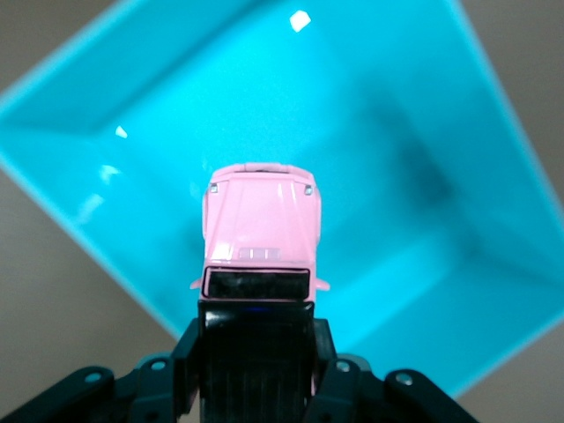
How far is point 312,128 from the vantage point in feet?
0.95

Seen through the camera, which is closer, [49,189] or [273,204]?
[273,204]

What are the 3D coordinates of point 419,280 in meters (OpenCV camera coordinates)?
(0.132, 0.067, 0.334)

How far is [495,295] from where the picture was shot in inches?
11.35

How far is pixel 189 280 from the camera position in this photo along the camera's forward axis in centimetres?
27.6

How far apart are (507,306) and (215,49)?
12.22 inches

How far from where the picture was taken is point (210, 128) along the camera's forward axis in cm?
27.8

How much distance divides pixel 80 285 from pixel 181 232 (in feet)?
0.32

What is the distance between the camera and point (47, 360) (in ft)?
0.99

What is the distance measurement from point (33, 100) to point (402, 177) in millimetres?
272

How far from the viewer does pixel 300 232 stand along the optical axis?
0.14m

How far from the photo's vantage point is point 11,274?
0.28 metres

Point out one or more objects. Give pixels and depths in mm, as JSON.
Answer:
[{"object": "pink hood", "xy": [262, 216], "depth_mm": 142}]

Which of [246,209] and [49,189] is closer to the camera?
[246,209]

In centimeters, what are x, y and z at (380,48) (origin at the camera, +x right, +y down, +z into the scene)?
(7.5, -12.8, 26.4)

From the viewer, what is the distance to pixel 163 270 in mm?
243

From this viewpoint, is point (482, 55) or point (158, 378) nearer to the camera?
point (158, 378)

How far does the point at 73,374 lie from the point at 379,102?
0.908 feet
